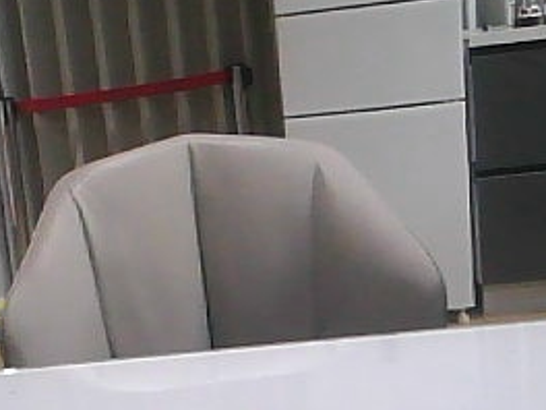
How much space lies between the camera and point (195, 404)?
771mm

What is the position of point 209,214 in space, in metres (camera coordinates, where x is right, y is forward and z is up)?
(-0.074, 1.188, -0.011)

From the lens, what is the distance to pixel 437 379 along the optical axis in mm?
783

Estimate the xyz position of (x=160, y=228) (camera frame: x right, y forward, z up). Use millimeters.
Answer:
(-130, 1168, -27)

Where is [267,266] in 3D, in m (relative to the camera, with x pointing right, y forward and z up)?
(-0.006, 1.167, -0.070)

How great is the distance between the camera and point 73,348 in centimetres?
107.1

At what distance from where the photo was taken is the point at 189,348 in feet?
3.816

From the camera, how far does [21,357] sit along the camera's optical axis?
1021 millimetres

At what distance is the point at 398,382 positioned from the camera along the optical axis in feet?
2.577

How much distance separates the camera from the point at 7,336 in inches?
40.48

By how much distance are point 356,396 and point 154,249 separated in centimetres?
45.4

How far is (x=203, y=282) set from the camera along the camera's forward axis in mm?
1185

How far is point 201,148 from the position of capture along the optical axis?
1.208 metres

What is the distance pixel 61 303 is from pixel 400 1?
222.7cm
